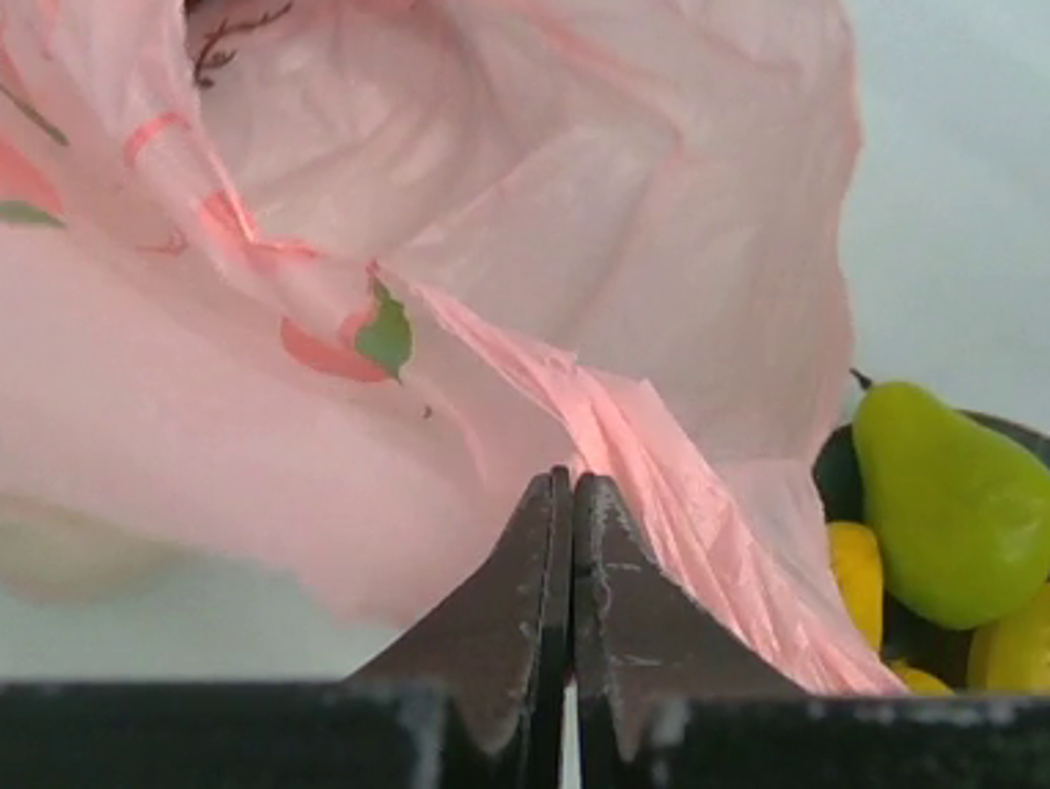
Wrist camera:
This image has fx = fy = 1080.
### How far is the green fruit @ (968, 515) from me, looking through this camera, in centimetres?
I'd say 36.7 cm.

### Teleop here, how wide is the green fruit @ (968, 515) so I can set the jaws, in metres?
Around 0.073 m, I'd say.

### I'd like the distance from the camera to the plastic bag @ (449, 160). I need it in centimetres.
Around 43.9 cm.

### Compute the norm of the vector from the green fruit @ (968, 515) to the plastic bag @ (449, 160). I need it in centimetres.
Somewhere around 24.2 cm.

